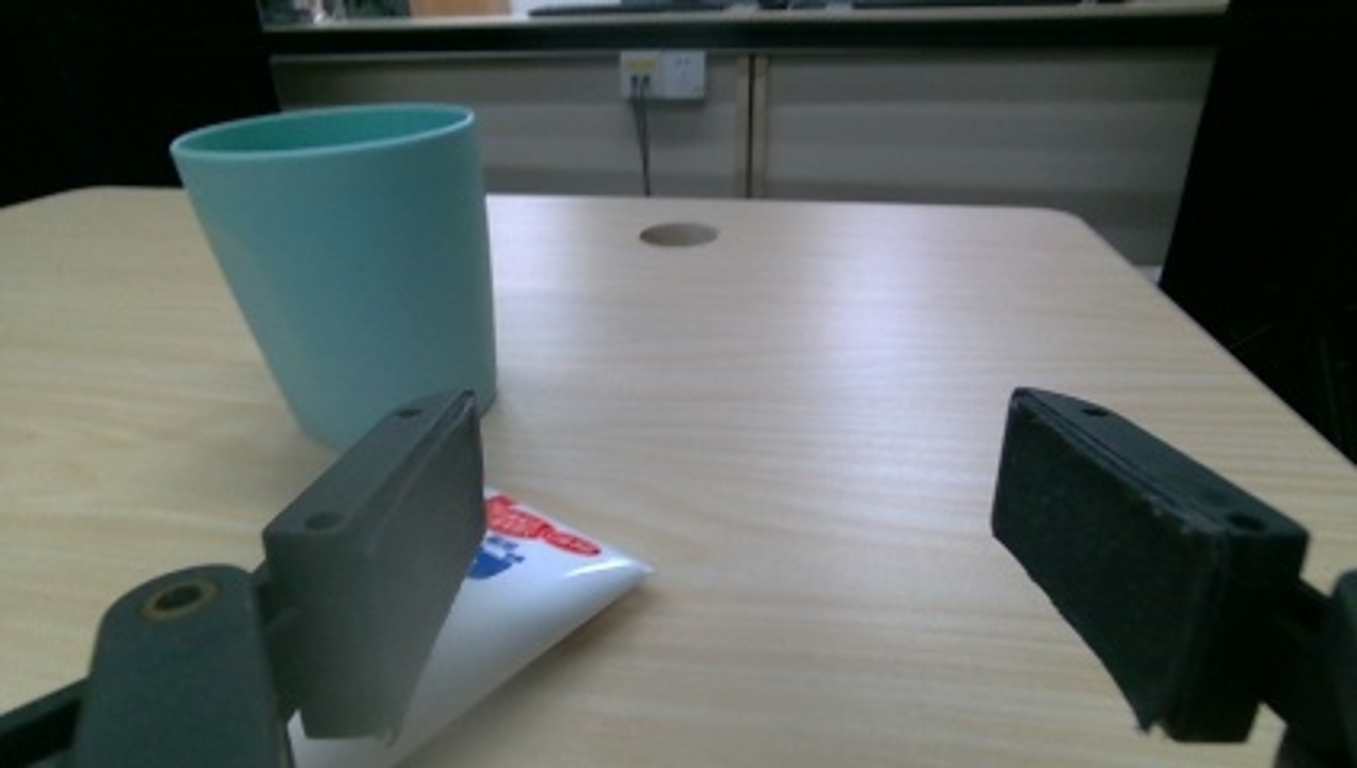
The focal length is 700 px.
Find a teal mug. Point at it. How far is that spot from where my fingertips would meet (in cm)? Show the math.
Where the fingertips would meet: at (732, 424), depth ≈ 11.2 cm
Teal mug: at (337, 193), depth ≈ 18.4 cm
Ahead = object depth - fingertip depth = 18.4 - 11.2 = 7.2 cm
Right of the fingertips ≈ -9.9 cm
Down from the fingertips ≈ -5.7 cm
Straight-line distance = √(ahead² + right² + down²) = √(7.2² + (-9.9)² + (-5.7)²) = 13.5 cm
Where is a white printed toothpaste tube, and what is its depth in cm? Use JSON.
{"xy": [548, 574], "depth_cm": 16.0}
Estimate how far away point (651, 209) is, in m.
0.488
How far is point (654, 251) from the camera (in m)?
0.411
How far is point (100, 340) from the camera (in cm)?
32.3
